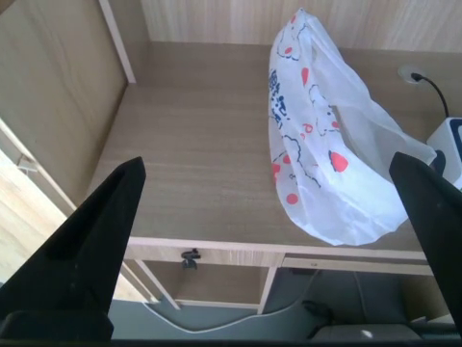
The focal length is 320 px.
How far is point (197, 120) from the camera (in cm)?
58.5
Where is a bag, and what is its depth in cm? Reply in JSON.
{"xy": [334, 149], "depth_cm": 39.8}
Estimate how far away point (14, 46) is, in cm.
36.1
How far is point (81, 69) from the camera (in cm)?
49.1
